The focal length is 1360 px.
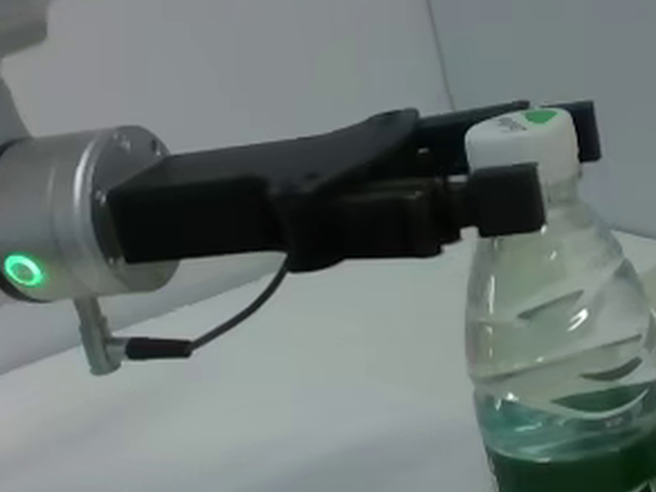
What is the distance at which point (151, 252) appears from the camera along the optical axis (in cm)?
43.6

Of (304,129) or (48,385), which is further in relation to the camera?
(304,129)

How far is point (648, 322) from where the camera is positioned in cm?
39.5

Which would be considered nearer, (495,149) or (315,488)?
(495,149)

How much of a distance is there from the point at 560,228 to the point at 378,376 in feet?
1.096

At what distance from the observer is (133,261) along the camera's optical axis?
442mm

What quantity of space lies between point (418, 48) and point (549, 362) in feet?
1.979

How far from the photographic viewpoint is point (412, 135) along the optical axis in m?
0.416

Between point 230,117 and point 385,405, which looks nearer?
point 385,405

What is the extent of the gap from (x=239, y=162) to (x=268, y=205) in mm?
25

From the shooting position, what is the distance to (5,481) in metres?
0.694

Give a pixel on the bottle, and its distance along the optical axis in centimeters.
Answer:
(582,454), 39.1 centimeters

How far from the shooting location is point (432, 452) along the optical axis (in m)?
0.610

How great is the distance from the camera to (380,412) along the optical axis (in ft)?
2.186

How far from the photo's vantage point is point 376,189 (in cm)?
39.1

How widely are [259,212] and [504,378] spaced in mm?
89

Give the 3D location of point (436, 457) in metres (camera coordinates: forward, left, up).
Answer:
(0.604, -0.049, -0.094)

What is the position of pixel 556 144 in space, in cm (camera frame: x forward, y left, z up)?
(37.6, -6.3, 2.8)
